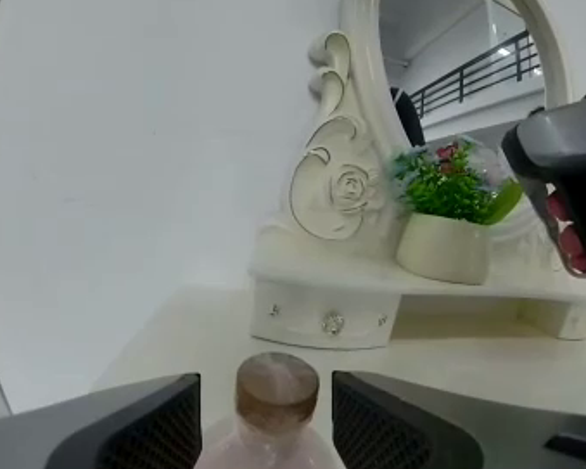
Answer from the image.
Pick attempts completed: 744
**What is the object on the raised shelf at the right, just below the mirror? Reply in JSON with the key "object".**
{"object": "potted plant with flowers"}

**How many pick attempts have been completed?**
744 pick attempts have been completed.

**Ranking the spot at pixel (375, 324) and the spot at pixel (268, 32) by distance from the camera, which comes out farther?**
That's the spot at pixel (268, 32).

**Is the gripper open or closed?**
Open

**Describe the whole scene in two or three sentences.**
A cream dressing table with carved scrollwork, a small drawer and a mirror stands against a plain white wall. A potted plant with green leaves and small flowers sits on its raised shelf. In the foreground, two dark gripper fingers are on either side of a pale pink object with a brown top.

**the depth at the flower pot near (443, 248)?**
I'd say 0.299 m.

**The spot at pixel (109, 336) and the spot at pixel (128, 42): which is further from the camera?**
My answer is the spot at pixel (109, 336).

